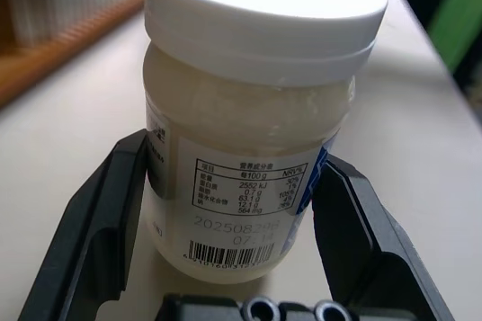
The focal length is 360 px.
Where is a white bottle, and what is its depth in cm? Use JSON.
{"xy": [261, 31], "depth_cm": 6.2}
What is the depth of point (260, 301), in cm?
6.1
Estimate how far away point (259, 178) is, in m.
0.081
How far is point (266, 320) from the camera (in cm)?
6.3
